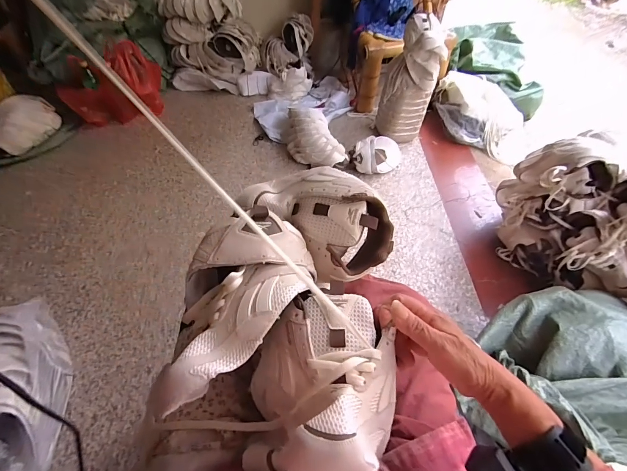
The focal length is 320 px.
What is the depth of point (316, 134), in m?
1.27
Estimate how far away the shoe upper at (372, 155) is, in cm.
131.4
